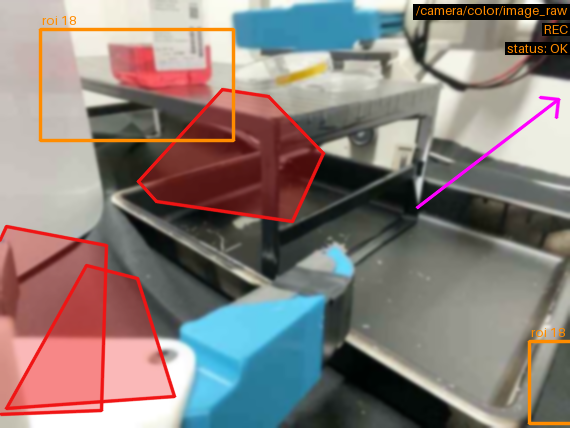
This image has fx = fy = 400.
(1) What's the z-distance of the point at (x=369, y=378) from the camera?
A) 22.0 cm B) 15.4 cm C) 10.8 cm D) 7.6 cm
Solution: A)
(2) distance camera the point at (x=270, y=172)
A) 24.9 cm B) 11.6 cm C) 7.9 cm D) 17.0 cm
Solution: A)
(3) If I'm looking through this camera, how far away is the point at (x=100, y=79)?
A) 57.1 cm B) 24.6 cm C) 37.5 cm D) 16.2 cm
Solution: C)
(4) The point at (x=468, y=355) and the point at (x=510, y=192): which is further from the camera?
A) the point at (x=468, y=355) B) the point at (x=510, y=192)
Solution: B)
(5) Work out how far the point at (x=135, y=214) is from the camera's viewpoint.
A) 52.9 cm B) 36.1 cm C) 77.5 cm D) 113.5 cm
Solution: B)
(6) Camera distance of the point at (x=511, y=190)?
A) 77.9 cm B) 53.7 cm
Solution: B)
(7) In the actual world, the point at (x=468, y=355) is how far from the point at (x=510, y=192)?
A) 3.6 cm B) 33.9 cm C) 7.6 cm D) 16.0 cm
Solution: B)
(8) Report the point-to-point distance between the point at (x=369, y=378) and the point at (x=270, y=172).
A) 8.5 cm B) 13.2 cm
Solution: B)
